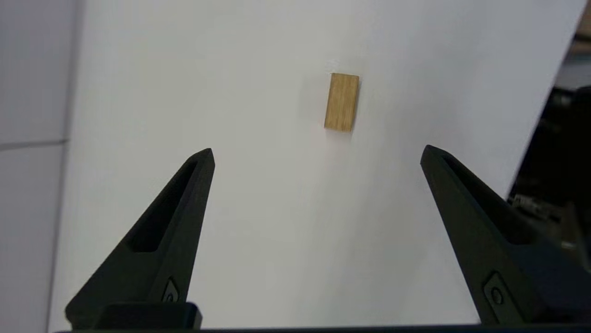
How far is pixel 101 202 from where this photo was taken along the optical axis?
0.426m

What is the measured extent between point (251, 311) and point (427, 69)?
38.0 cm

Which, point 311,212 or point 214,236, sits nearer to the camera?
point 311,212

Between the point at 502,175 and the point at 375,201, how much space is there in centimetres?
14.1

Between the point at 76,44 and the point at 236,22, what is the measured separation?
225 millimetres

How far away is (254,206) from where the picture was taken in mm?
386

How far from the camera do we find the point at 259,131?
14.52 inches

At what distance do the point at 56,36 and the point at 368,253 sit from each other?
48.0 cm

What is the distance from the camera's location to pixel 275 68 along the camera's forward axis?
35.3cm

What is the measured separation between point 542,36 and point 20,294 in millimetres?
735

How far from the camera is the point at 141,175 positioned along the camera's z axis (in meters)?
0.407

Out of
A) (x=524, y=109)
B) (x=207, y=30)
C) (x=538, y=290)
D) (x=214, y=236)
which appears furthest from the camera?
(x=214, y=236)

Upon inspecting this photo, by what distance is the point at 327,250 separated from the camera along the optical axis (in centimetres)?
37.9

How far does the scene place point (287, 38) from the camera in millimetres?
345

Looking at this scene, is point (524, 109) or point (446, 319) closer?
point (524, 109)

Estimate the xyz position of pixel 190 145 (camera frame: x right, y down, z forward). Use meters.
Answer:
(-0.143, -0.033, 0.387)

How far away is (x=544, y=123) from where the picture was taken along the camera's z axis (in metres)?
0.342

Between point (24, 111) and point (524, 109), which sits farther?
point (24, 111)

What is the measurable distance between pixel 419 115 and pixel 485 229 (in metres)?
0.275

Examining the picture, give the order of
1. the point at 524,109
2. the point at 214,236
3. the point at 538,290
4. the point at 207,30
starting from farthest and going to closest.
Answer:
the point at 214,236
the point at 207,30
the point at 524,109
the point at 538,290

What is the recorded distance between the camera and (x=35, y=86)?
14.55 inches

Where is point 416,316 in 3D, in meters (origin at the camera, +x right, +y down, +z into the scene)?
(0.146, 0.184, 0.373)

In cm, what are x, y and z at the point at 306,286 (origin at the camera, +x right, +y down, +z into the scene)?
(0.9, 15.3, 39.2)
